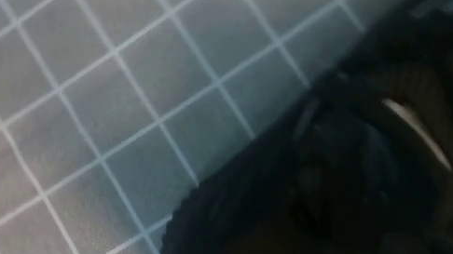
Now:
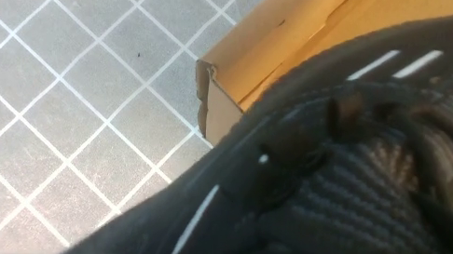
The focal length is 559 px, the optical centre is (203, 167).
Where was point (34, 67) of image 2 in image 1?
out of view
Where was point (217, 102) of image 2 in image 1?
out of view
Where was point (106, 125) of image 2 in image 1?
out of view
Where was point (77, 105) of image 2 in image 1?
out of view
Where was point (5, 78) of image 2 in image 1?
out of view
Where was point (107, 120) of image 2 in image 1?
out of view
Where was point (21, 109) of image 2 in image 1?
out of view
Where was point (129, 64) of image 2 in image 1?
out of view
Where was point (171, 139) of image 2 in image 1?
out of view
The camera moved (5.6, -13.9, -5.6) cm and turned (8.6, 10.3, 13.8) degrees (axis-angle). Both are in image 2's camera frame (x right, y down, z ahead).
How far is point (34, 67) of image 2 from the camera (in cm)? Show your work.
Match in image 1: out of view, so can't triangulate
Depth by eye ≈ 40.6 cm
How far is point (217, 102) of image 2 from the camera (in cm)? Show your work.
Match in image 1: out of view, so can't triangulate
Depth by eye ≈ 28.9 cm
